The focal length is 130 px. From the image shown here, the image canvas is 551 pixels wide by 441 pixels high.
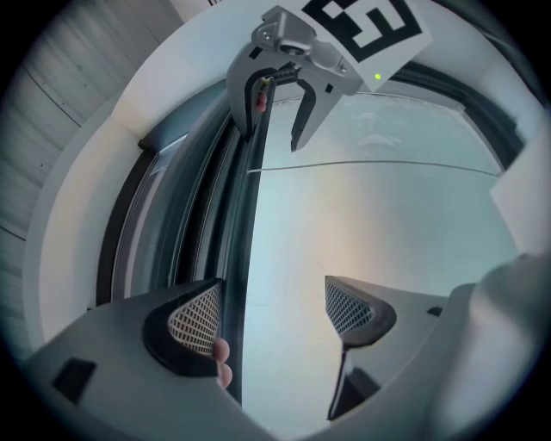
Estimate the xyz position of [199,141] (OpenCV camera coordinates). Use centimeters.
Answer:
(-7.3, -7.5, 10.5)

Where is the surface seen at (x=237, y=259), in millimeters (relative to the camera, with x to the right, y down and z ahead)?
(-28, 30, 92)

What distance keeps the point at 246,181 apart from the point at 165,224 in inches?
2.88

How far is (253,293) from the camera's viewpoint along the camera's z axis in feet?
0.491

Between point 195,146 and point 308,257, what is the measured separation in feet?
0.551

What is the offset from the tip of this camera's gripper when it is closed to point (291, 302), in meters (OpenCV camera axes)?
(0.011, 0.043, 0.023)

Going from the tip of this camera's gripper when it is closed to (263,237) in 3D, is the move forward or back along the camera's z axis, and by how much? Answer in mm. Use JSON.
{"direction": "forward", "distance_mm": 64}

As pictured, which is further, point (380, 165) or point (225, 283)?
point (380, 165)

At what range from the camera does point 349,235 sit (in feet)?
0.465

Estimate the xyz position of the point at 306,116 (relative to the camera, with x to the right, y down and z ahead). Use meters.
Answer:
(0.035, -0.116, 0.123)

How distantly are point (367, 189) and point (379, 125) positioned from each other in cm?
17.1

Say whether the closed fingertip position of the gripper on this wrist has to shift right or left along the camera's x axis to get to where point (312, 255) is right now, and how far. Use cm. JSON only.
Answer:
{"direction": "right", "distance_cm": 3.6}

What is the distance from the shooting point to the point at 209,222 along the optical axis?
9.3 cm

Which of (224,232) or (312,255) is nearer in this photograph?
(224,232)

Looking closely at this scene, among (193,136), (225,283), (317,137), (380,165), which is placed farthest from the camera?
(317,137)

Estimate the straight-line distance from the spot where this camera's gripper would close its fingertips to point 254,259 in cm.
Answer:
6.7

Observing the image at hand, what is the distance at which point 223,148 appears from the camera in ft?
0.378

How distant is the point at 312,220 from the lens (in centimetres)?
16.3

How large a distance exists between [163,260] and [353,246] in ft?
0.590

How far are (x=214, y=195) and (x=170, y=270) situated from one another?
66 millimetres

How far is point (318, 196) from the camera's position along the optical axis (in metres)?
0.172

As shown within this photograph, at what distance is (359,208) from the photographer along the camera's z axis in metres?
0.148

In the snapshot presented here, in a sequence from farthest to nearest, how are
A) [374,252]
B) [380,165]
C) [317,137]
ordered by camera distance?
[317,137] → [380,165] → [374,252]

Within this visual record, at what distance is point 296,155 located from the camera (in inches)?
8.30

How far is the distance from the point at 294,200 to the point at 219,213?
11.2 centimetres

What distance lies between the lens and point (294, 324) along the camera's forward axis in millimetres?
123
